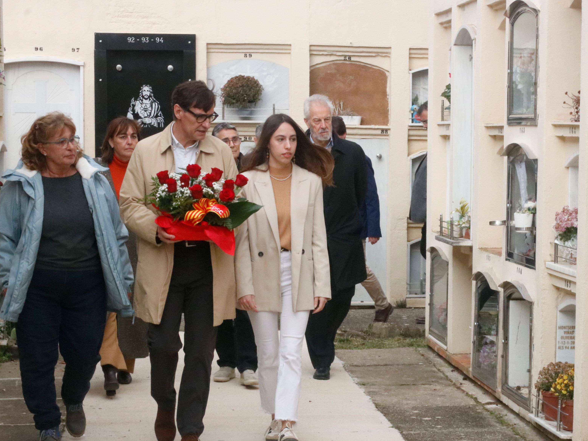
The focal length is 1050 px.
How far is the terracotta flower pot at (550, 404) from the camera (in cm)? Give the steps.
Edges: (549, 391), (550, 420)
Actual size ≈ 18.7 cm
Size in the image = sqrt((550 - 549)^2 + (420 - 391)^2) = 29 px
Distance from the camera = focal length * actual size / size in the image = 1050 * 18.7 / 29 = 677.1 cm
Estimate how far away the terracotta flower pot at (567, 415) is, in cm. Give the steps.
Edges: (566, 400), (566, 430)
Actual size ≈ 18.7 cm
Size in the image = 430 - 400 = 30 px
Distance from the camera = focal length * actual size / size in the image = 1050 * 18.7 / 30 = 654.5 cm
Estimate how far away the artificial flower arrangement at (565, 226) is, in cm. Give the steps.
Edges: (565, 205), (564, 242)
Actual size ≈ 23.3 cm
Size in the image = sqrt((565 - 564)^2 + (242 - 205)^2) = 37 px
Distance from the camera = focal length * actual size / size in the image = 1050 * 23.3 / 37 = 661.2 cm
